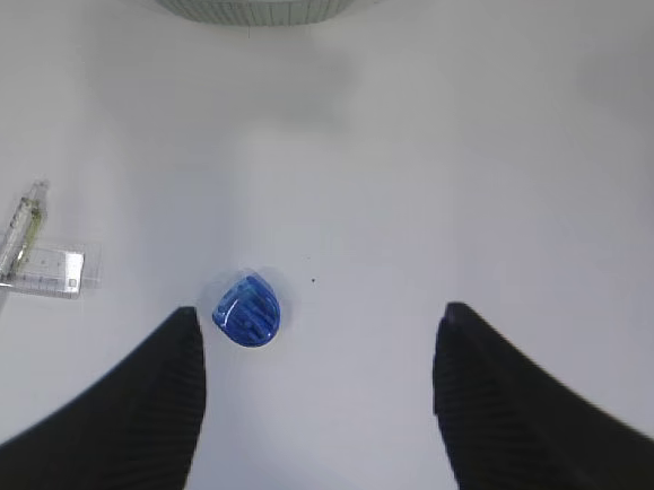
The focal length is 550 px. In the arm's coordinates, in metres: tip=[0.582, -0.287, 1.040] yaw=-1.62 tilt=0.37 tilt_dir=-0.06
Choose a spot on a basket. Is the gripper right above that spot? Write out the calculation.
Basket: pixel (311, 2)
Going straight down, the gripper lands at: (306, 220)
Error right in the image ≈ 0.002 m
Error up in the image ≈ 0.123 m
Image right, in the arm's axes = (cos(yaw), sin(yaw)) = (cos(-1.62), sin(-1.62)) = (-0.049, -0.999)
Image up, in the arm's axes = (-sin(yaw), cos(yaw)) = (0.999, -0.049)
Move = error right * image right + error up * image up = 0.002 * (-0.049, -0.999) + 0.123 * (0.999, -0.049) = (0.123, -0.008) m
Goal = tip + move = (0.582, -0.287) + (0.123, -0.008) = (0.705, -0.295) m
Length of the move = sqrt(0.123^2 + (-0.008)^2) = 0.123 m
Lined up (within 0.02 m)? 0.123 >= 0.02, so no
